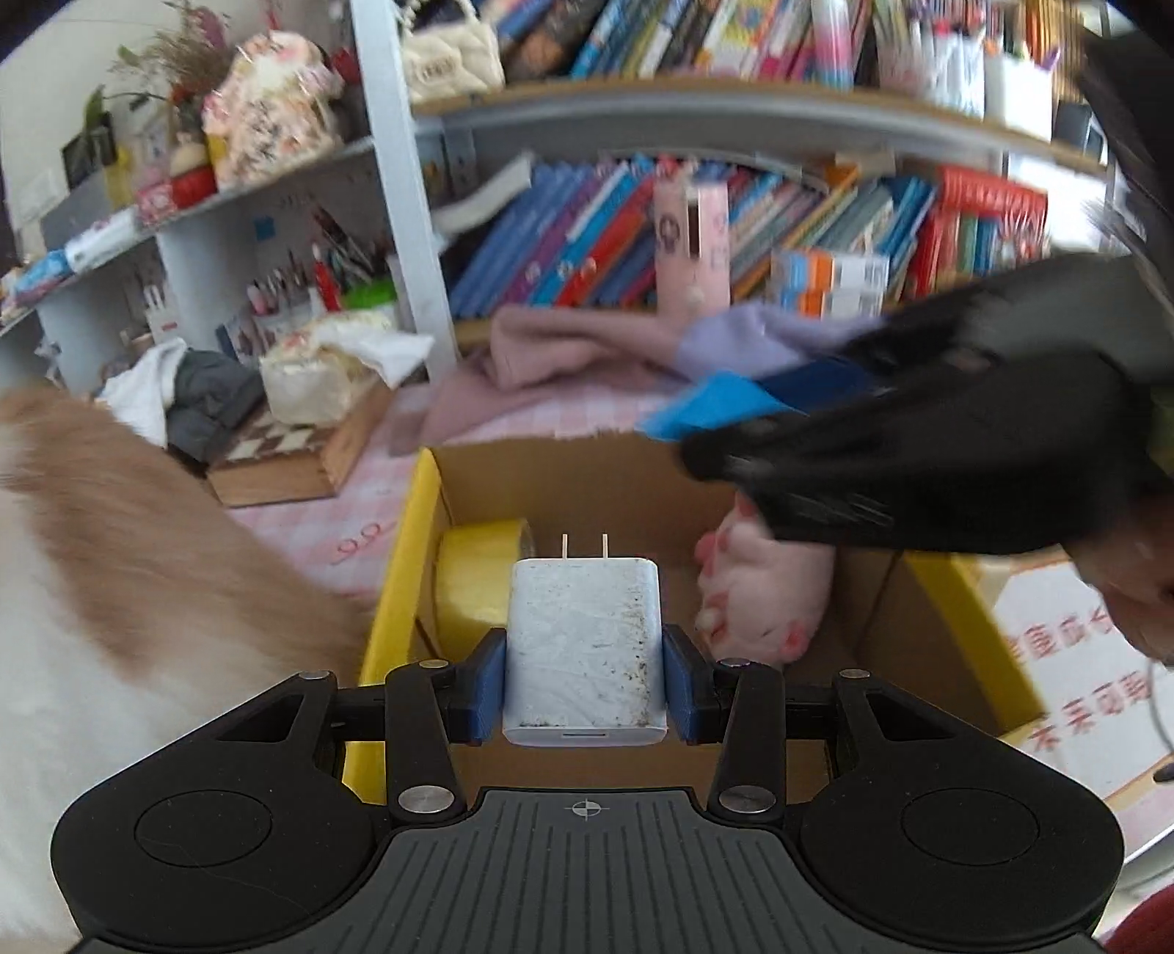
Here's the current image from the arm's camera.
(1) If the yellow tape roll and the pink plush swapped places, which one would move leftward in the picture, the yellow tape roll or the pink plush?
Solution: the pink plush
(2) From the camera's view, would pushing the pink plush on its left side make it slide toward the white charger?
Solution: no
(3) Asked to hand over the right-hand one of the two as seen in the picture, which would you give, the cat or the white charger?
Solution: the white charger
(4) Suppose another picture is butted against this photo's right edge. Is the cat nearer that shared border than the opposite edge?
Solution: no
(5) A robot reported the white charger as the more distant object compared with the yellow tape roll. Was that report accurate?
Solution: no
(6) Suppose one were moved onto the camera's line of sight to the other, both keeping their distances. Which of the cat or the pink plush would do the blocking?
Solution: the cat
